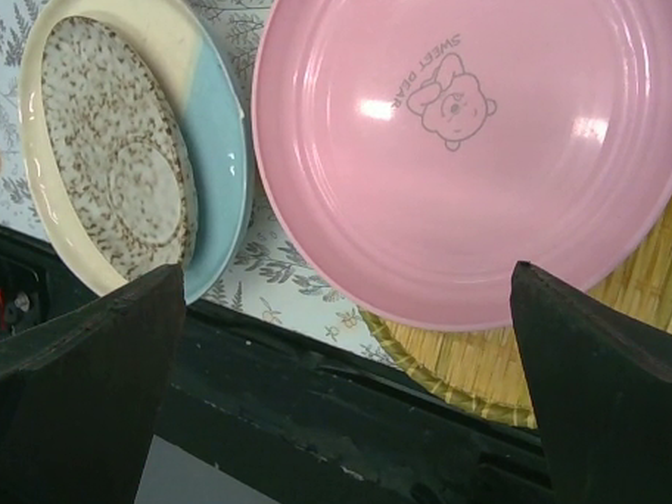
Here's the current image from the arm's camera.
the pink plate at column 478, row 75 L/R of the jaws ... right
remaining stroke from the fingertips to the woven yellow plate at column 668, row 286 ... 47 mm
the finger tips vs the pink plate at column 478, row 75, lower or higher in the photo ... lower
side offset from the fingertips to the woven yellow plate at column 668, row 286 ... 134 mm right
